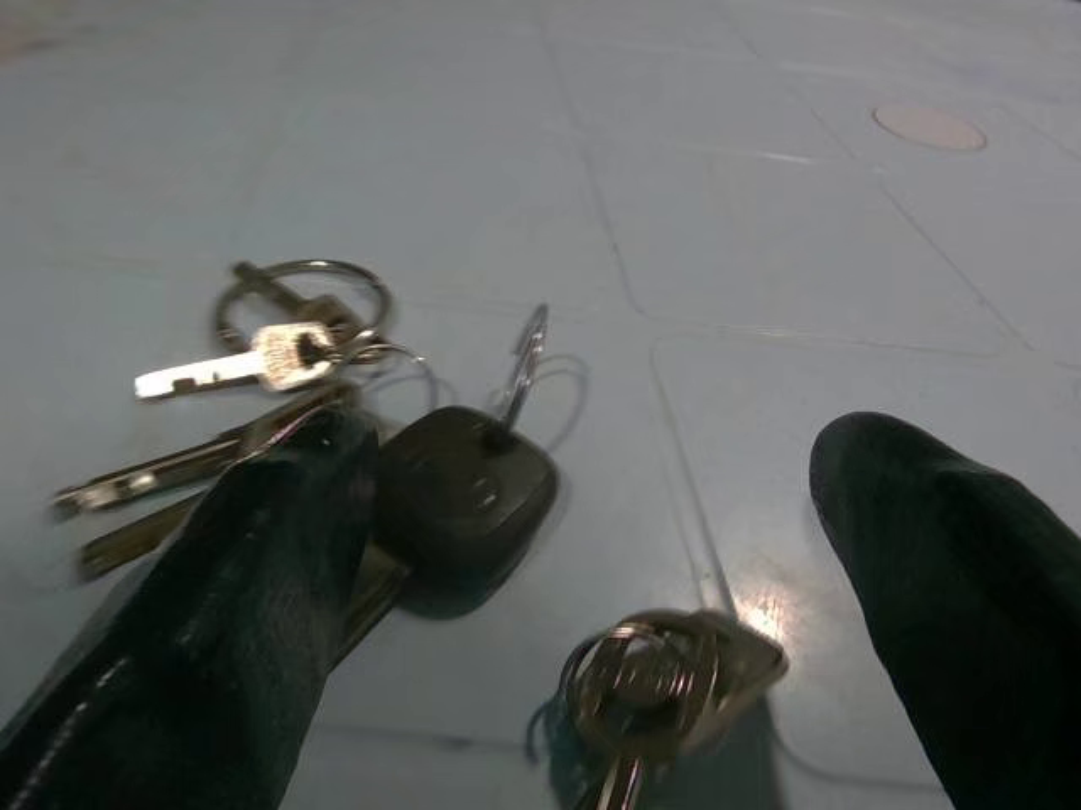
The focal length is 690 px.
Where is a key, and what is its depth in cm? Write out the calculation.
Location: (659, 684)
Edge pixels: (602, 633), (696, 749)
Size in pixels = √((696 − 602)² + (749 − 633)²) = 149 px
True size ≈ 2.1 cm
Distance = focal length × true size ÷ size in pixels = 690 × 2.1 ÷ 149 = 9.7 cm
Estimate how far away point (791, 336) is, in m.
0.172
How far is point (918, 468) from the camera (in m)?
0.079
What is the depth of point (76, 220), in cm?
16.9
